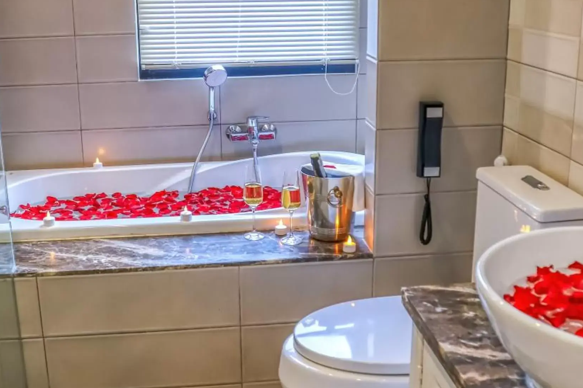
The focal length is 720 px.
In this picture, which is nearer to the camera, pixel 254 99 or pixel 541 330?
pixel 541 330

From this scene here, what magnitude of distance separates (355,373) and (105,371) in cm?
96

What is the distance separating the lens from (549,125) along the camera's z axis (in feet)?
6.59

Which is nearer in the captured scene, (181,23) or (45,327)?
(45,327)

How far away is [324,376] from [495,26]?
1.19 meters

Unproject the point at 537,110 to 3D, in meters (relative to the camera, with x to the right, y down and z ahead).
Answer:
(0.71, -0.24, 2.08)

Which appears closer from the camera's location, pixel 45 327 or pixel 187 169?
pixel 45 327

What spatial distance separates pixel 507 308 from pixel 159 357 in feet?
5.26

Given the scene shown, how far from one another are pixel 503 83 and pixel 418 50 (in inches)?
11.8

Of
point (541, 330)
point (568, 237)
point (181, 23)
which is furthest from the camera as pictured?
point (181, 23)

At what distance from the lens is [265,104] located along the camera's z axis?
3.21 metres

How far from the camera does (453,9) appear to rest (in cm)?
218

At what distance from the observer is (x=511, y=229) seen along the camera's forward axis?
1863mm

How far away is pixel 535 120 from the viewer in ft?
6.86

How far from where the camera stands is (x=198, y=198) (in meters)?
3.03

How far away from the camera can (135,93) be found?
10.1 ft

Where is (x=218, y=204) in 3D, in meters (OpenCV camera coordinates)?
(-0.30, 0.04, 2.94)

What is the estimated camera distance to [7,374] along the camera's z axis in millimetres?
2184

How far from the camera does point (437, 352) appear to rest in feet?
3.90

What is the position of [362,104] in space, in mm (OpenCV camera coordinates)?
(327, -417, 3308)

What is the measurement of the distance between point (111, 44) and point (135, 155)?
1.65ft

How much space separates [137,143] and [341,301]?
1.28 meters

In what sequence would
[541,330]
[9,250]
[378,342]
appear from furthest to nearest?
[9,250] → [378,342] → [541,330]
